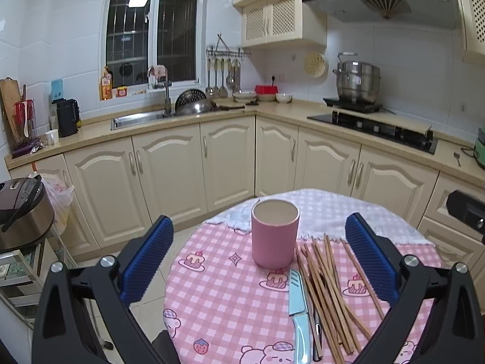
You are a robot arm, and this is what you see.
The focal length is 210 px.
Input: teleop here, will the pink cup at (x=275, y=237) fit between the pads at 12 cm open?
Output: yes
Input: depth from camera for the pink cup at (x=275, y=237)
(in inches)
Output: 12.4
